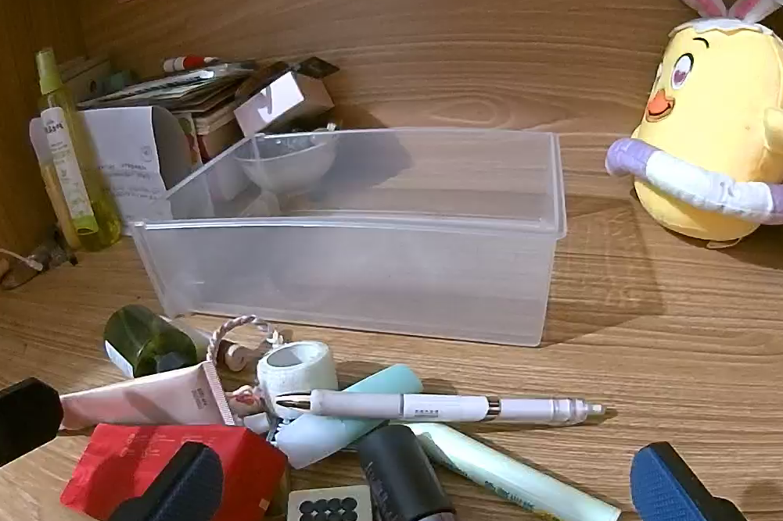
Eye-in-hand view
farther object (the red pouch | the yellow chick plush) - the yellow chick plush
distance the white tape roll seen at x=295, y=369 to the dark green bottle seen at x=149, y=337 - 3.6 in
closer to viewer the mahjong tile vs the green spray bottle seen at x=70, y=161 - the mahjong tile
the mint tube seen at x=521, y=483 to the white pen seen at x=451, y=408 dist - 1.8 in
